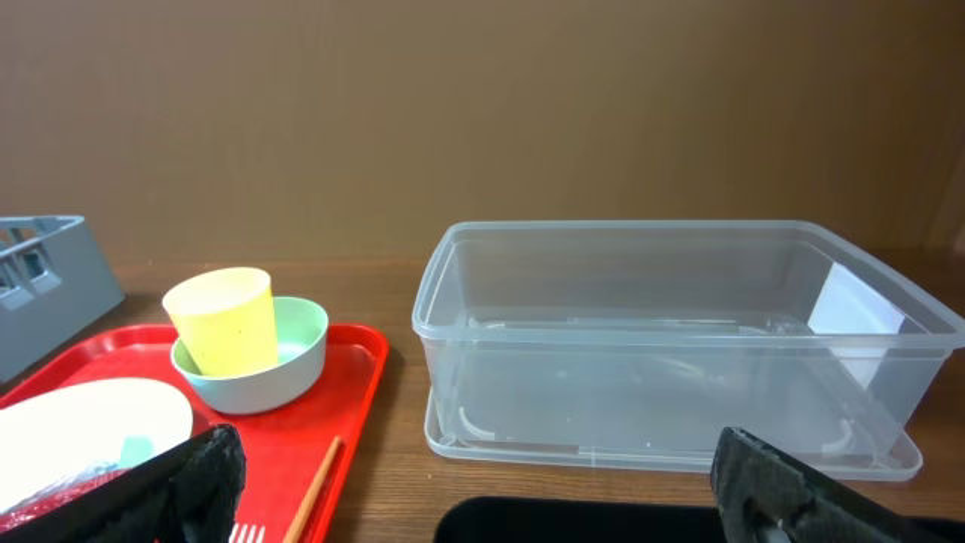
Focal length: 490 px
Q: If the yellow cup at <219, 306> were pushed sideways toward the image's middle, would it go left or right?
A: right
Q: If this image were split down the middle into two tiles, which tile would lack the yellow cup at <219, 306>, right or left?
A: right
